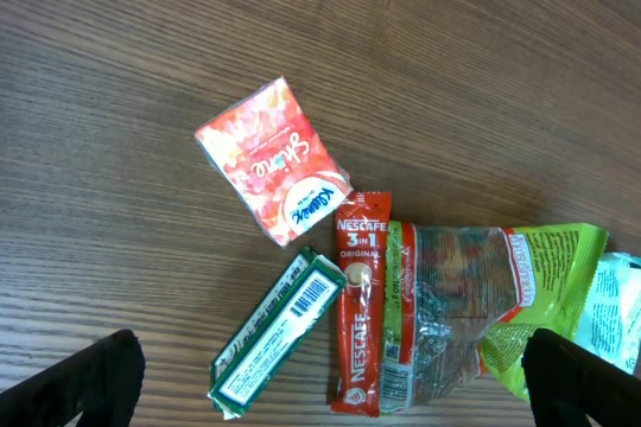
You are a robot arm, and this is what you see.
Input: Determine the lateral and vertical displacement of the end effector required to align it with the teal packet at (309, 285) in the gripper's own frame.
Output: Left 1.4 cm, down 5.4 cm.
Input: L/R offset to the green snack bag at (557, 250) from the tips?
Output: Right 15.1 cm.
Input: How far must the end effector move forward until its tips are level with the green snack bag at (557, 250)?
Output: 15.2 cm.
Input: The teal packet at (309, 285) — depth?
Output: 20.9 cm.
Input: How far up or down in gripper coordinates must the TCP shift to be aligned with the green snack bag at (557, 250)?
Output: Down 6.4 cm.
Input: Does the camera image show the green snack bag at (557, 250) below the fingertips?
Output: No.
